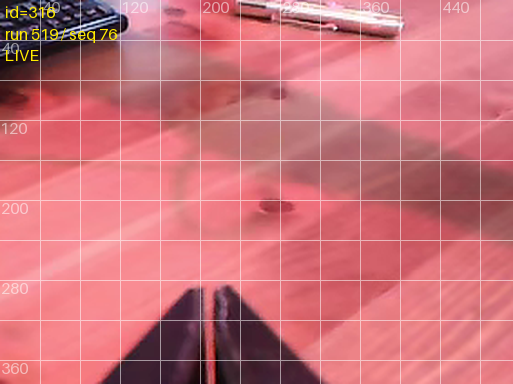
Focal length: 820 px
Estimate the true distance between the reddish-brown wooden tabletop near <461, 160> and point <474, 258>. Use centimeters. 7.9 cm
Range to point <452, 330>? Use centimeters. 33.9 cm
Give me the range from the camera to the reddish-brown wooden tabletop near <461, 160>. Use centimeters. 44.0 cm
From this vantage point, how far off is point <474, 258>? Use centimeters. 37.7 cm
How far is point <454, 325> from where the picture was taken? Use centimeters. 34.1 cm
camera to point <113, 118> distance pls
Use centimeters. 42.2 cm
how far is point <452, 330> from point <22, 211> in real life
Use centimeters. 18.6 cm
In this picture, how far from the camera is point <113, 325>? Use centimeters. 31.1 cm
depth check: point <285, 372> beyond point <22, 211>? no
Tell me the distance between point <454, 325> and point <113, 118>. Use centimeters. 19.6 cm
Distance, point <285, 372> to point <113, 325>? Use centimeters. 21.7 cm
